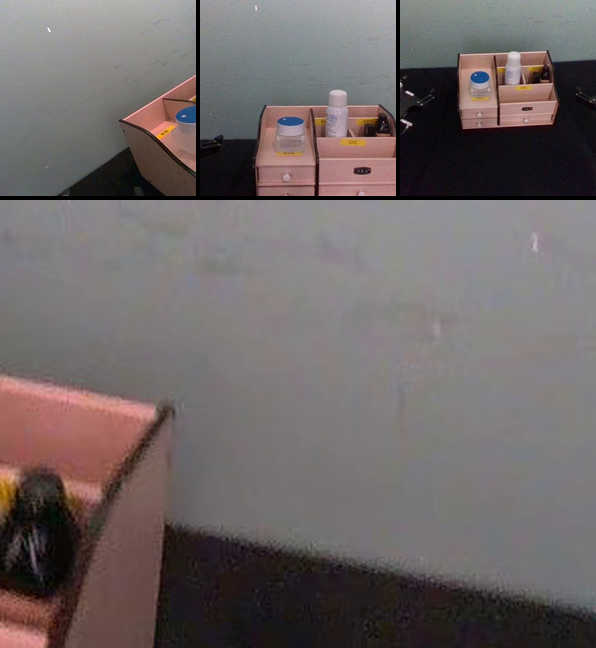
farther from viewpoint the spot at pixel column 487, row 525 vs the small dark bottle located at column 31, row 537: The spot at pixel column 487, row 525.
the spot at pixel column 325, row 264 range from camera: 42.9 cm.
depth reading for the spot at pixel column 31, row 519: 25.7 cm.
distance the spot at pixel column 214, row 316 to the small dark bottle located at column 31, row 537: 21.7 cm.
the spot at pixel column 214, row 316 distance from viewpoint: 44.8 cm.
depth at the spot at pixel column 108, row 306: 45.2 cm.
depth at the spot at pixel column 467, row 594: 48.7 cm.
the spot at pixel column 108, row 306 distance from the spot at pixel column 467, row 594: 27.3 cm.
